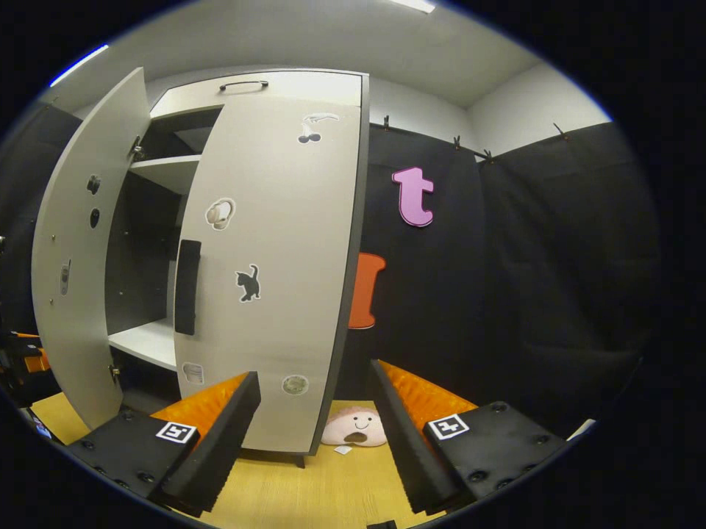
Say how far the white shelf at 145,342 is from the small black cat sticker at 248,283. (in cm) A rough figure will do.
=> Approx. 37 cm
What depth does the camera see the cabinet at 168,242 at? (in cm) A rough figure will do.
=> Approx. 56 cm
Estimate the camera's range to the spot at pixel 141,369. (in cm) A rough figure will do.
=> Approx. 39 cm
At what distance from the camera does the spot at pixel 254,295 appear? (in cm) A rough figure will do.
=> Approx. 31 cm
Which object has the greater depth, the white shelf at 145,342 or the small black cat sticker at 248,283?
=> The white shelf
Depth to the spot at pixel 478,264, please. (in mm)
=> Approx. 962 mm
